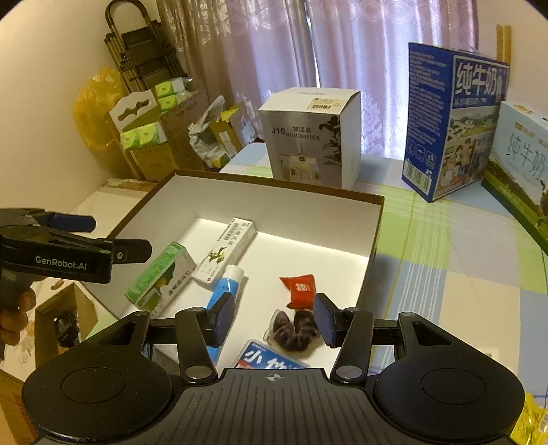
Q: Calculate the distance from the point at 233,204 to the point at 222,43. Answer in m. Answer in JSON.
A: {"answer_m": 1.457}
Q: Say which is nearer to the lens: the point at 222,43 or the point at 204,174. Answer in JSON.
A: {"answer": "point at 204,174"}
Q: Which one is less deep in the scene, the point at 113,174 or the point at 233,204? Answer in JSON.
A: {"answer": "point at 233,204"}
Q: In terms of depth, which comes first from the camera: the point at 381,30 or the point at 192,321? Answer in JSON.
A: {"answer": "point at 192,321"}
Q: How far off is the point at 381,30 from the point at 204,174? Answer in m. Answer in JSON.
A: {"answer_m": 1.203}
